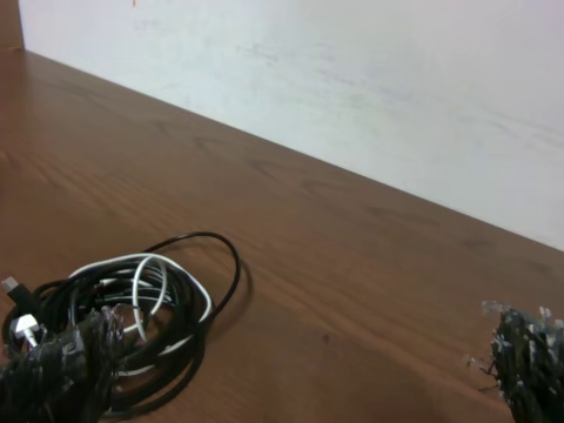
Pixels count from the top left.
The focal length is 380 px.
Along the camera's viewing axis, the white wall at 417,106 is 21.7 in out.
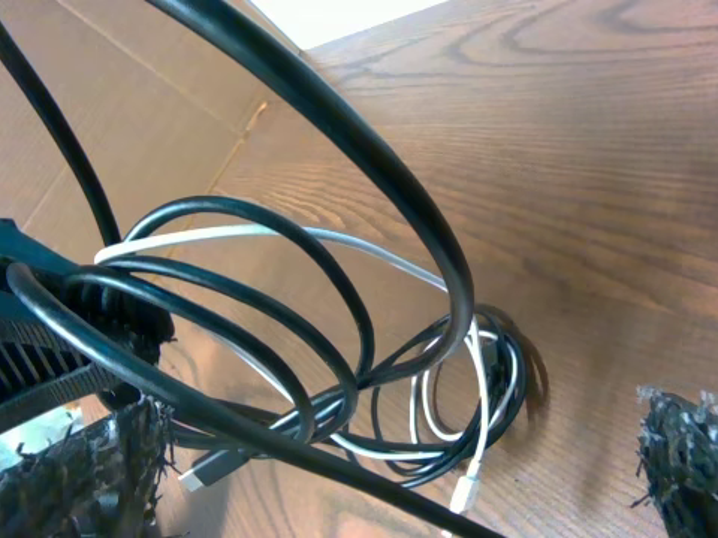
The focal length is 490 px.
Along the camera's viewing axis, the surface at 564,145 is 14.5 in out.
